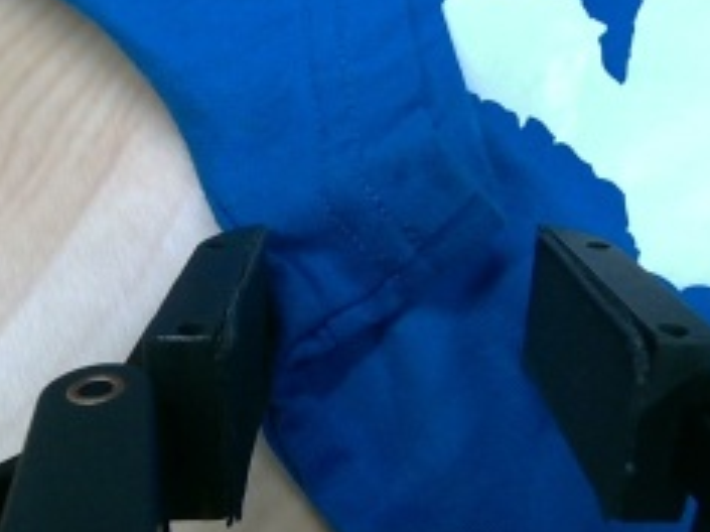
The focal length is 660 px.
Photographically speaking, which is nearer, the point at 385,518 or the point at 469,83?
the point at 385,518

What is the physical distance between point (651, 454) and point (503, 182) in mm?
48

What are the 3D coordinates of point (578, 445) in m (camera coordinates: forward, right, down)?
(0.083, 0.028, 0.023)

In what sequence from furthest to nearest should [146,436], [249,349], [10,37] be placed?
[10,37] → [249,349] → [146,436]

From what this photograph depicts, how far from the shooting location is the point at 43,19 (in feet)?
0.44

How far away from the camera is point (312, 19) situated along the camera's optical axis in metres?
0.12

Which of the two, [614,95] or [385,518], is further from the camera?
[614,95]

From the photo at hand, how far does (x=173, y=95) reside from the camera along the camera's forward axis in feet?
0.38

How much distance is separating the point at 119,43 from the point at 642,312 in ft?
0.34

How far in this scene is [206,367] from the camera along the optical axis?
0.232 ft

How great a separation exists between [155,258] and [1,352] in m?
0.03

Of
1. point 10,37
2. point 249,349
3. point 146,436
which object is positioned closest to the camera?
point 146,436

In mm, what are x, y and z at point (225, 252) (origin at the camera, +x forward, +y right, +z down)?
(92, -18, -2)

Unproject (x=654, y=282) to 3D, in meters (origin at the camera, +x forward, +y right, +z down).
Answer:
(0.081, 0.037, 0.002)

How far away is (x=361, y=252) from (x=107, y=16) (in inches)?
2.73

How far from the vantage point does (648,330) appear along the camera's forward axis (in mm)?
71

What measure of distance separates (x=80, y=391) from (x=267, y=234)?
0.130ft

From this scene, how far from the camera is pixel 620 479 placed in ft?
0.24

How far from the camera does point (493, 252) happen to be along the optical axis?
0.10 meters

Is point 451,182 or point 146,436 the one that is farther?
point 451,182

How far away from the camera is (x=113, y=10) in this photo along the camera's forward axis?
0.12 m

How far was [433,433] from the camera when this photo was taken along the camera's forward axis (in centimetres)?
9.1
